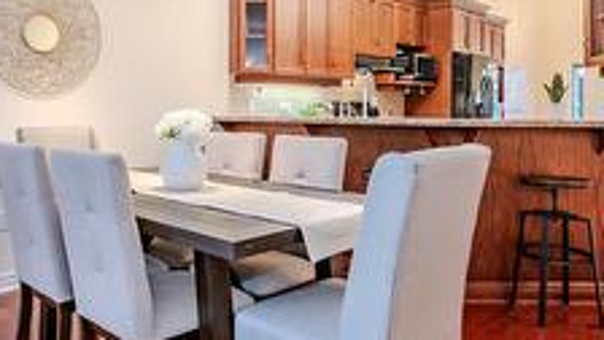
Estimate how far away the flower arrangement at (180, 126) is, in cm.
252.9
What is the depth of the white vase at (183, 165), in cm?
253.9
